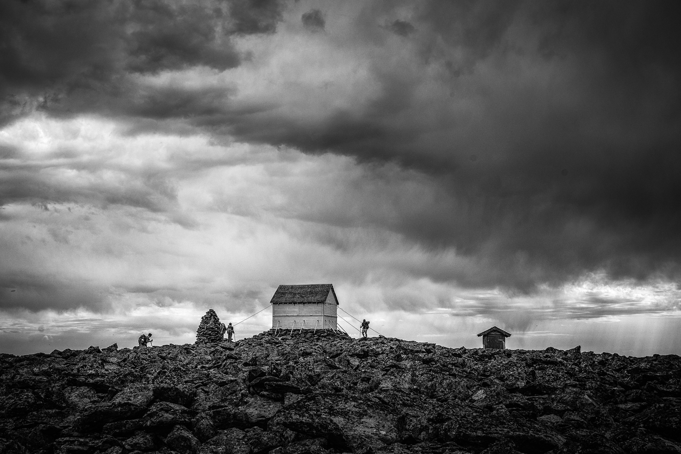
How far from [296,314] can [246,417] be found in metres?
46.1

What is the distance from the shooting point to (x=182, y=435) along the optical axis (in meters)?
17.0

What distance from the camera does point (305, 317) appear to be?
64.2 metres

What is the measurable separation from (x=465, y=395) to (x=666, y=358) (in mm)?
17761

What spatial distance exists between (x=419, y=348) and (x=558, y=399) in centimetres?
1721

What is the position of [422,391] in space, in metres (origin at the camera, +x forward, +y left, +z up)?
(23.76, -3.92, -7.99)

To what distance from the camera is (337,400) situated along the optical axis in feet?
66.6

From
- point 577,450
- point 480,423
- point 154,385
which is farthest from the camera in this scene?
point 154,385

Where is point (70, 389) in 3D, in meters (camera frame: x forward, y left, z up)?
(22.24, 12.62, -7.64)

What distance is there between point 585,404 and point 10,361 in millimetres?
32631

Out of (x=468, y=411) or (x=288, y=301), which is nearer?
(x=468, y=411)

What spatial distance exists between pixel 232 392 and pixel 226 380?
7.21ft

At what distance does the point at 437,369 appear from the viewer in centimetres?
2752

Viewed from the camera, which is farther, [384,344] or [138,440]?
[384,344]

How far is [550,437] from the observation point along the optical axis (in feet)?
51.8

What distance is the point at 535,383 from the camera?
23596mm

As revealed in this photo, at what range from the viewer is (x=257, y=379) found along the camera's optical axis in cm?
2297

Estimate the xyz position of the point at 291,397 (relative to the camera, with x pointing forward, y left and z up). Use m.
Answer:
(20.61, 2.10, -7.27)

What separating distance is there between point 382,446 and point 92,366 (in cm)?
2071

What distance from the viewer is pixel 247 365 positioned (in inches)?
1162

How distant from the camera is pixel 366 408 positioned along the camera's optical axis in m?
19.8

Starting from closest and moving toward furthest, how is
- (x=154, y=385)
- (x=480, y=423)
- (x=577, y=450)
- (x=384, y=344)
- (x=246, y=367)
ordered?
(x=577, y=450)
(x=480, y=423)
(x=154, y=385)
(x=246, y=367)
(x=384, y=344)

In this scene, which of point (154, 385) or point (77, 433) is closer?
point (77, 433)
